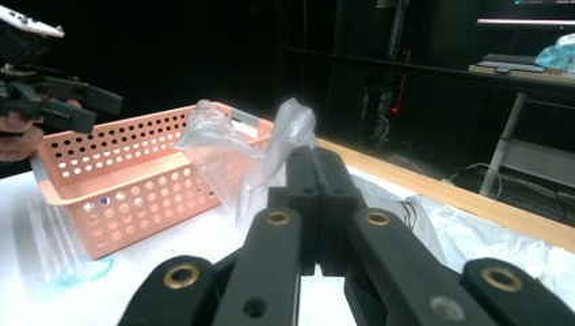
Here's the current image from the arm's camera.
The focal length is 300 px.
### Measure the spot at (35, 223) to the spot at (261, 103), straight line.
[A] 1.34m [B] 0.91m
A

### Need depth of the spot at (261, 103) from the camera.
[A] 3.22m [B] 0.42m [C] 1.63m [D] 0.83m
C

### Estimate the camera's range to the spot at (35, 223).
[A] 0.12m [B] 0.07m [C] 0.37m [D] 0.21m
C

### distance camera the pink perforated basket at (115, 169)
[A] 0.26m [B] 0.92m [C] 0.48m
C

